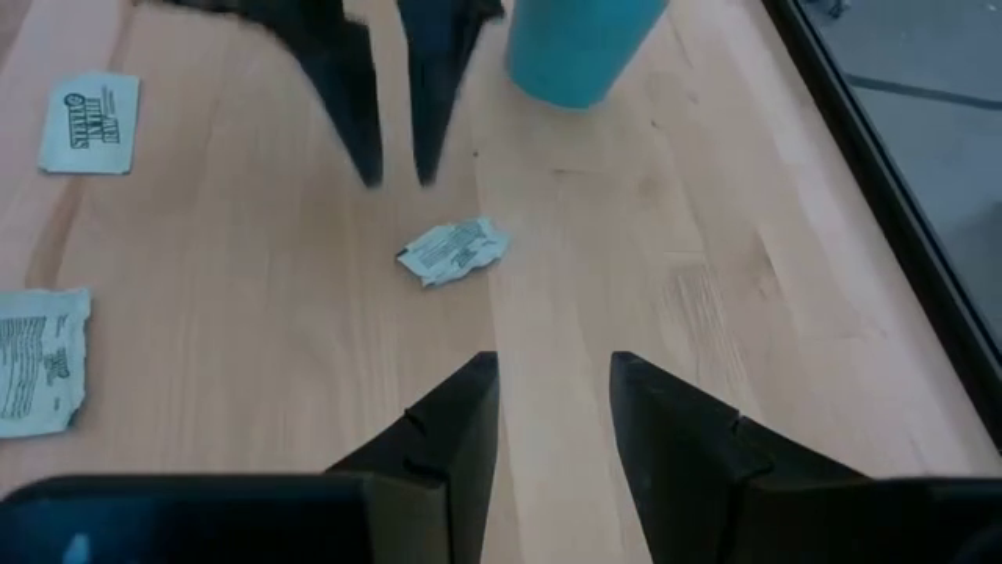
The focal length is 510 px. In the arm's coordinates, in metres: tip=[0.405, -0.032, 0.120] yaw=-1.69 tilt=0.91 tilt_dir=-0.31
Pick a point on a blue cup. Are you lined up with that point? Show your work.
Blue cup: pixel (575, 38)
Spot straight below the gripper: (458, 473)
Offset right in the image ≈ 0.046 m
Offset up in the image ≈ 0.223 m
Image right, in the arm's axes = (cos(yaw), sin(yaw)) = (cos(-1.69), sin(-1.69)) = (-0.119, -0.993)
Image up, in the arm's axes = (-sin(yaw), cos(yaw)) = (0.993, -0.119)
Move = offset right * image right + offset up * image up = 0.046 * (-0.119, -0.993) + 0.223 * (0.993, -0.119) = (0.216, -0.072) m
Goal = tip + move = (0.405, -0.032) + (0.216, -0.072) = (0.621, -0.104) m
Distance to move = sqrt(0.216^2 + (-0.072)^2) = 0.228 m
Lined up (within 0.02 m)? 0.228 >= 0.02, so no
